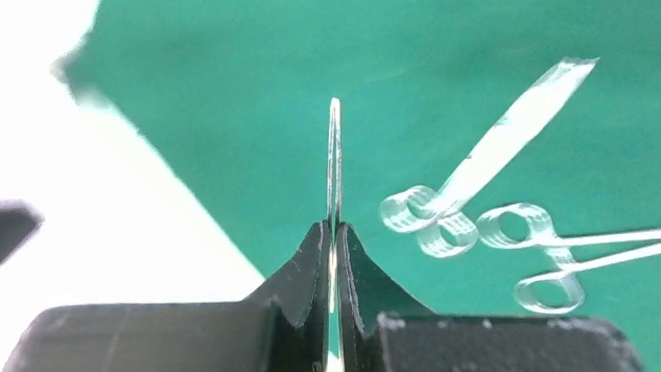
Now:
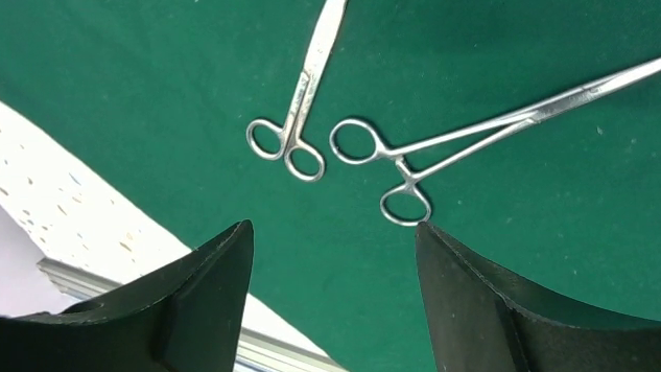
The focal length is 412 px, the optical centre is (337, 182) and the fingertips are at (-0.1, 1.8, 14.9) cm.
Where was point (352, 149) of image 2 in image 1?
[508, 232]
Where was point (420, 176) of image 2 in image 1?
[581, 266]
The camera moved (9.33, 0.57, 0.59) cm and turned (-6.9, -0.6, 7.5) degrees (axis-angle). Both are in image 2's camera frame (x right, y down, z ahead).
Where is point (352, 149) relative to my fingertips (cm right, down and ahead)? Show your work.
Same point in image 1: (508, 232)
Lens distortion: small
Without the rotation = (508, 232) rotated by (6.9, 0.6, -7.5) degrees = (514, 159)
Parallax in x = 514 - 352 = 162 px
Pixels from centre = 514 - 337 = 177 px
Depth = (focal length * move right - pixels from centre * move ahead) / parallax = (412 * 9.33 - 177 * 0.59) / 162 = (3843.96 - 104.43) / 162 = 3739.53 / 162 = 23.1 cm
Right of the camera = (x - centre x) * depth / focal length = (352 - 337) * 23.1 / 412 = 0.8 cm
Down from the camera = (y - centre y) * depth / focal length = (149 - 182) * 23.1 / 412 = -1.9 cm
Offset = (right, down, depth) - fingertips = (0.8, -1.9, 23.1) - (-0.1, 1.8, 14.9) = (0.9, -3.7, 8.2) cm
Between the fingers? no
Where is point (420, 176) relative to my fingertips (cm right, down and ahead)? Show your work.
Same point in image 1: (581, 266)
Lens distortion: small
Without the rotation = (581, 266) rotated by (6.9, 0.6, -7.5) degrees = (589, 183)
Parallax in x = 589 - 420 = 169 px
Pixels from centre = 589 - 337 = 252 px
Depth = (focal length * move right - pixels from centre * move ahead) / parallax = (412 * 9.33 - 252 * 0.59) / 169 = (3843.96 - 148.68) / 169 = 3695.28 / 169 = 21.9 cm
Right of the camera = (x - centre x) * depth / focal length = (420 - 337) * 21.9 / 412 = 4.4 cm
Down from the camera = (y - centre y) * depth / focal length = (176 - 182) * 21.9 / 412 = -0.3 cm
Offset = (right, down, depth) - fingertips = (4.4, -0.3, 21.9) - (-0.1, 1.8, 14.9) = (4.5, -2.1, 7.0) cm
Between the fingers? no
